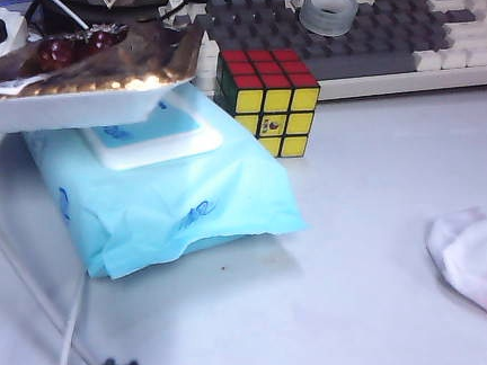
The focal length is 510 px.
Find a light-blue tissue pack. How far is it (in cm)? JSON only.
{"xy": [132, 220], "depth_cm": 24.6}
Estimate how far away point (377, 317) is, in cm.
25.3
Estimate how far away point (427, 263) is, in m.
0.282
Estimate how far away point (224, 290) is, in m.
0.263
